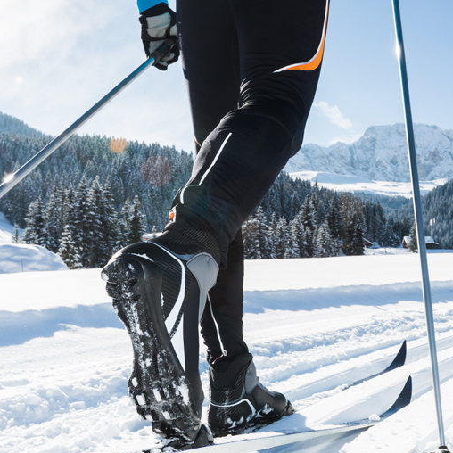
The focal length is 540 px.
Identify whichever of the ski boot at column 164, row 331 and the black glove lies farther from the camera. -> The black glove is deeper.
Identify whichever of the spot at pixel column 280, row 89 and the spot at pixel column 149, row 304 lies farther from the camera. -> The spot at pixel column 280, row 89 is deeper.
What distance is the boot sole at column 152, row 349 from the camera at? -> Its depth is about 66.6 cm.
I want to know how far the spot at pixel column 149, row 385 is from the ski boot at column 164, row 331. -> Estimated: 8.4 cm.
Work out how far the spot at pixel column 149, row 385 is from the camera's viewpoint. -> The depth is 69.0 cm.
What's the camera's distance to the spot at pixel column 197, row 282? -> The depth is 66.8 cm.
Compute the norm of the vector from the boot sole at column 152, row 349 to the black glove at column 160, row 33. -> I'd say 68.2 cm.
